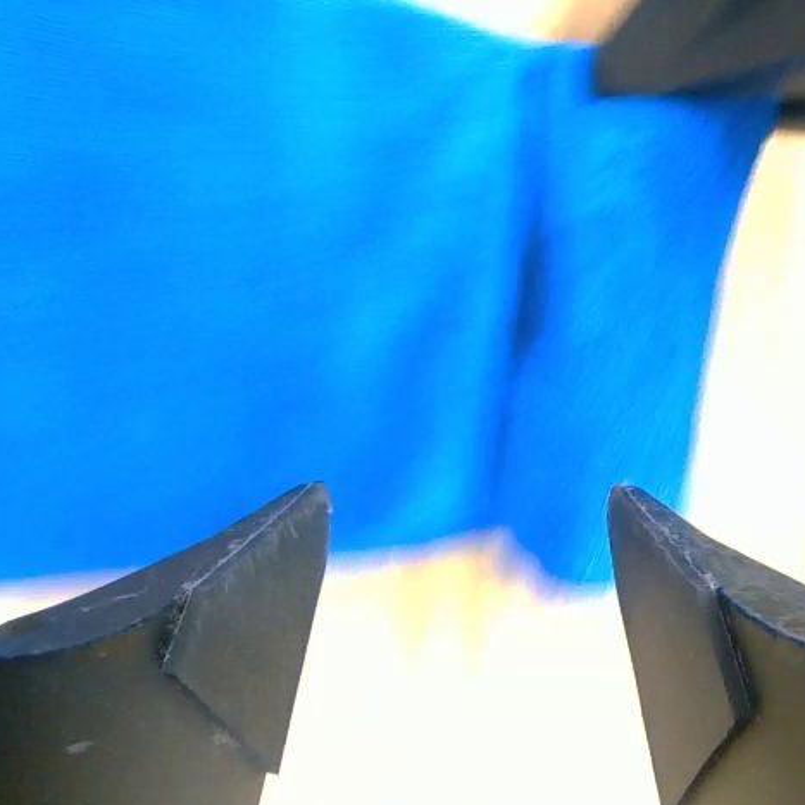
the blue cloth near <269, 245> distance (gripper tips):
0.08 m
